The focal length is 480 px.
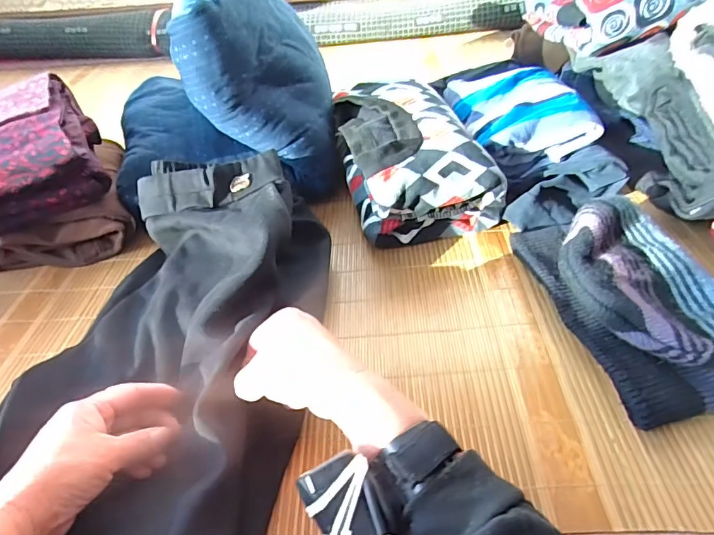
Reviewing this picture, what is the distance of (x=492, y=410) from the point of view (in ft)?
1.27

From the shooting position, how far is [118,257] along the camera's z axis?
1.935 ft

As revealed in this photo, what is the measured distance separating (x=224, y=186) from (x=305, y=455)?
0.29 meters

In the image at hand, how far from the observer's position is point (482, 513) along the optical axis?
25.6 cm

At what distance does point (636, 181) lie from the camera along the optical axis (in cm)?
59.4

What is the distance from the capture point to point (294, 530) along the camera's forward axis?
32.9 cm

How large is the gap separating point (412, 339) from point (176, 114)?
1.540 feet

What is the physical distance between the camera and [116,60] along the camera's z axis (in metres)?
1.16

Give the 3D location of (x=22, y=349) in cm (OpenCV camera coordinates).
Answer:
(-33.3, 8.2, 47.9)

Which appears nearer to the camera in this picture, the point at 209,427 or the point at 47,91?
the point at 209,427

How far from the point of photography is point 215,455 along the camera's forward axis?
0.32 metres

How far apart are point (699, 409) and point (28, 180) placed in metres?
0.66

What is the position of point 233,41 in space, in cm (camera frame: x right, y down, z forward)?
(-13.3, -24.3, 51.8)

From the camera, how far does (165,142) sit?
634 millimetres

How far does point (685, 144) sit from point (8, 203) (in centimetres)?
74.6

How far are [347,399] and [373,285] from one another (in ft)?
0.70

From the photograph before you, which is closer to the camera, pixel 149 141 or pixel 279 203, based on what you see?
pixel 279 203

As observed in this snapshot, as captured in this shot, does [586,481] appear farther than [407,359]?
No

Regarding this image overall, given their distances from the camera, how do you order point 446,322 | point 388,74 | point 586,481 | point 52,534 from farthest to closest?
point 388,74, point 446,322, point 586,481, point 52,534

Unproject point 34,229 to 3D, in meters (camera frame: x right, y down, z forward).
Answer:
(-0.372, -0.044, 0.555)

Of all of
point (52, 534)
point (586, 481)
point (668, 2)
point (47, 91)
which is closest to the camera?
point (52, 534)

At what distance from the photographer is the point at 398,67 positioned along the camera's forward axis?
1.06 meters

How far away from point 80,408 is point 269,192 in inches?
9.87
